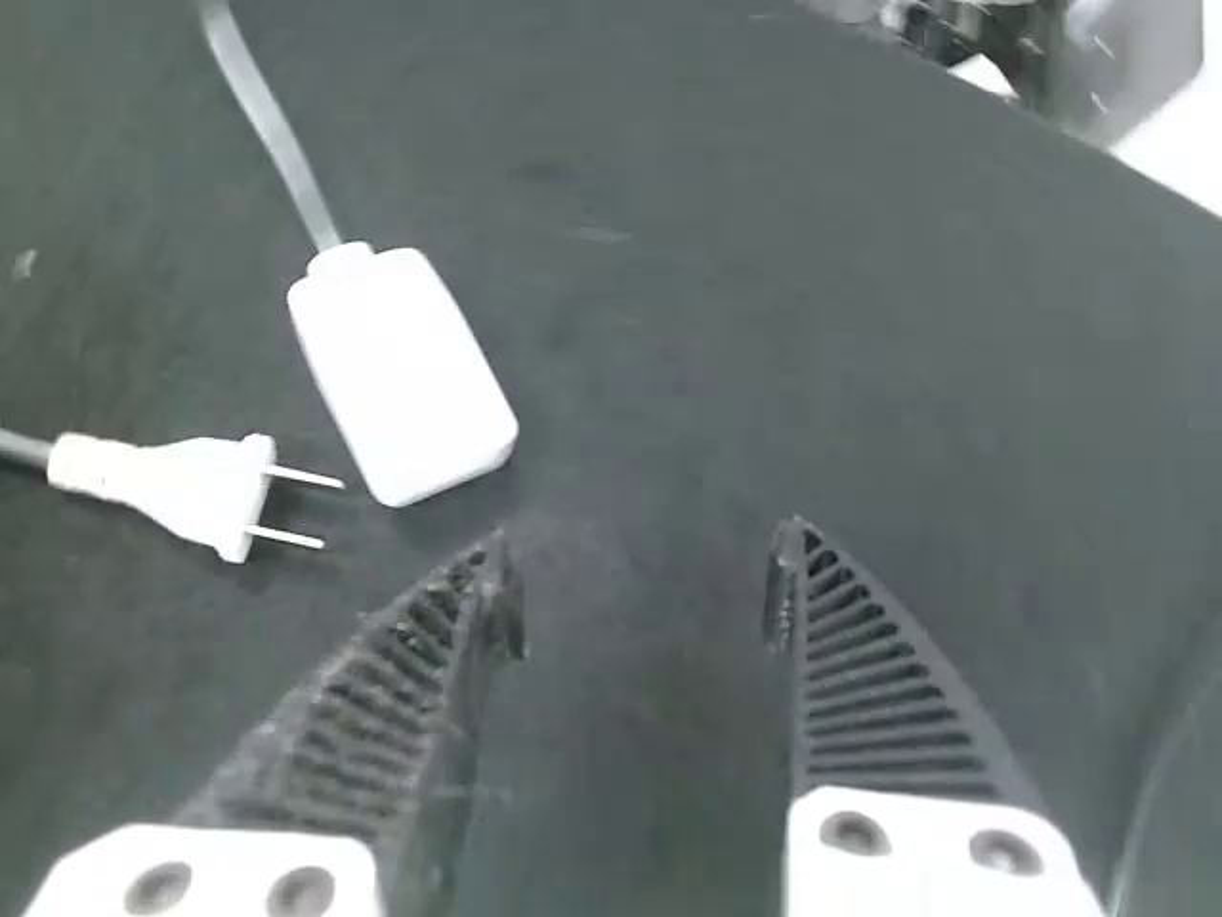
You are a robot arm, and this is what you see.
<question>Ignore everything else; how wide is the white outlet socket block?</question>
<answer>3.3 cm</answer>
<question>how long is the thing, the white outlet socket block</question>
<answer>5.6 cm</answer>
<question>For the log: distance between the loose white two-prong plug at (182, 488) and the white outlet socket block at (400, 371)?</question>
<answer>4.7 cm</answer>
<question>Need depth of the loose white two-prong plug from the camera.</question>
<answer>16.7 cm</answer>
